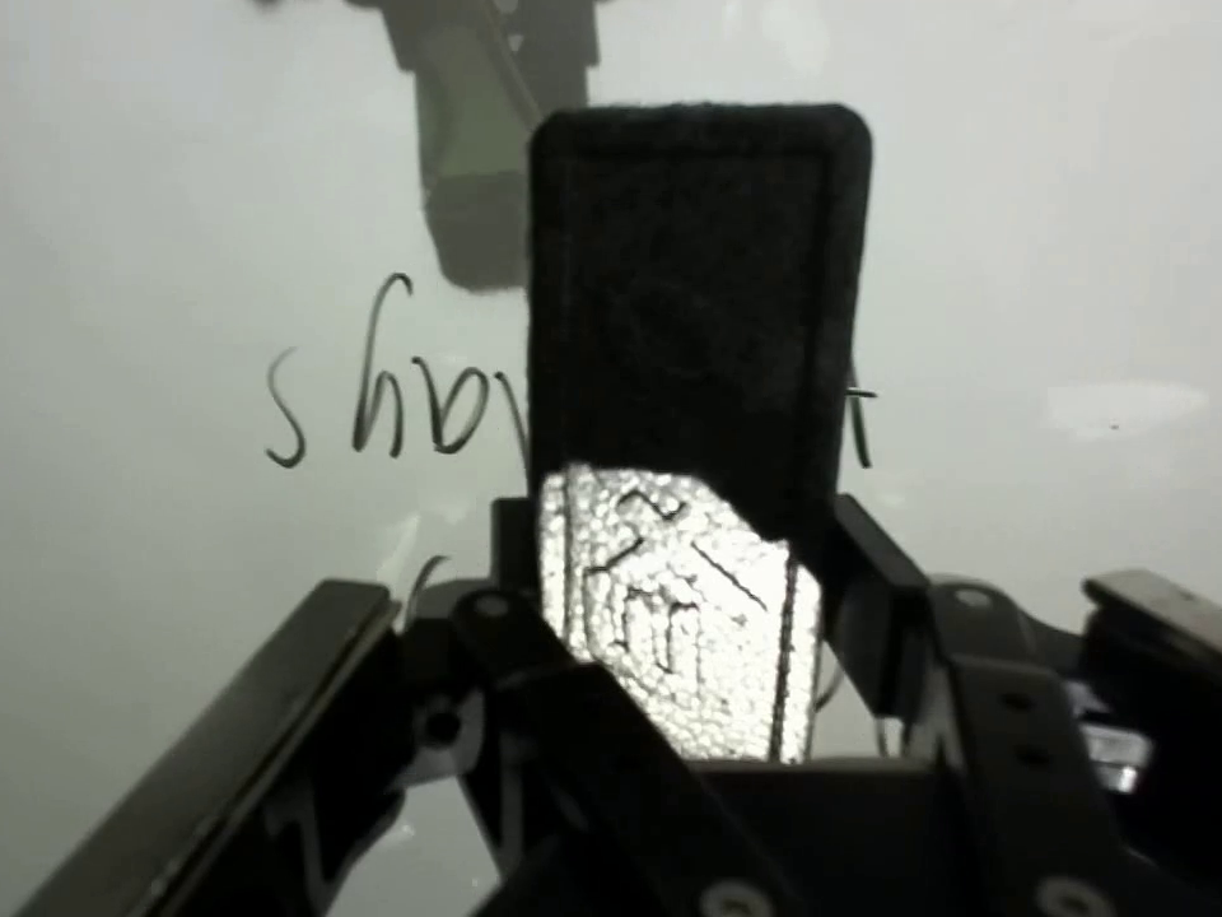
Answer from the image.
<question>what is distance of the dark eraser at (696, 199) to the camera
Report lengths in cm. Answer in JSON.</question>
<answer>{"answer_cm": 13.9}</answer>
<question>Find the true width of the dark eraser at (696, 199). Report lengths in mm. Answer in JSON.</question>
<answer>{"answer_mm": 49}</answer>
